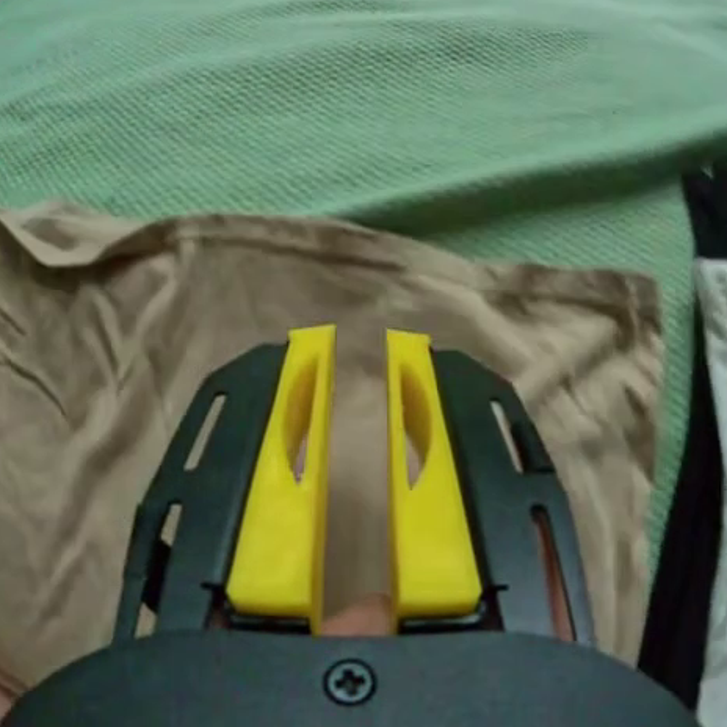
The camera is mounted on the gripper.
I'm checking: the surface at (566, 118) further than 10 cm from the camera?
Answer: Yes.
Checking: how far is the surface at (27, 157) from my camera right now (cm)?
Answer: 28.4 cm.
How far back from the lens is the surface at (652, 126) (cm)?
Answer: 28.0 cm.
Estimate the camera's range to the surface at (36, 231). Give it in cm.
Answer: 24.7 cm.
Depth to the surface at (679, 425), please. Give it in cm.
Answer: 21.3 cm.
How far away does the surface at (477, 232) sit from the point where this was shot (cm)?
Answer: 25.4 cm.
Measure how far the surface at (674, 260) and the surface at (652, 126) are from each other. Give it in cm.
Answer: 13.2 cm.
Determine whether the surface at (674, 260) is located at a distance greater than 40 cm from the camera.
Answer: No.
